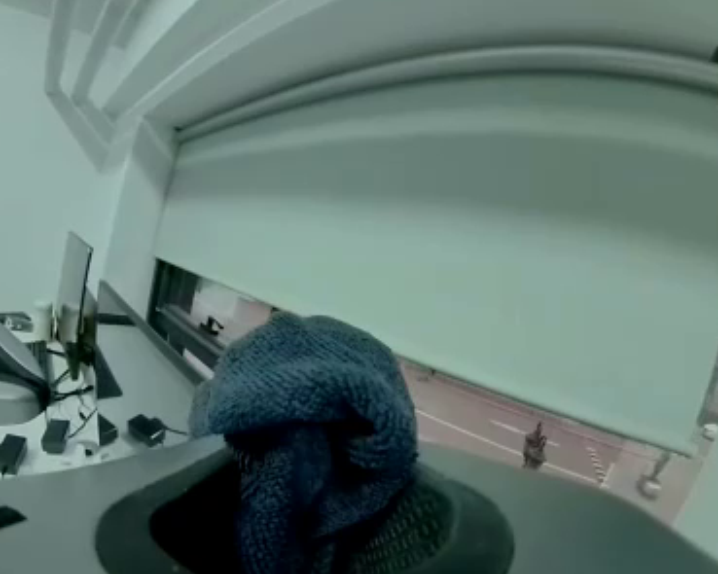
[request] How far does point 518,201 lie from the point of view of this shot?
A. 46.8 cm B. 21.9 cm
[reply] A
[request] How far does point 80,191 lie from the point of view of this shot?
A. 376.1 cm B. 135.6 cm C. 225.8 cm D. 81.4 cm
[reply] B
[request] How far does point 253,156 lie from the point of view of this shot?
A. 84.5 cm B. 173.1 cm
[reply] A
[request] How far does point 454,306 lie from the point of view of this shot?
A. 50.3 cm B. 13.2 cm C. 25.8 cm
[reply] A
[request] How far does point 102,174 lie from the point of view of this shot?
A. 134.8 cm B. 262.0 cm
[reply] A
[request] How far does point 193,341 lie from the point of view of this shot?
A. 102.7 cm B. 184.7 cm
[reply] A
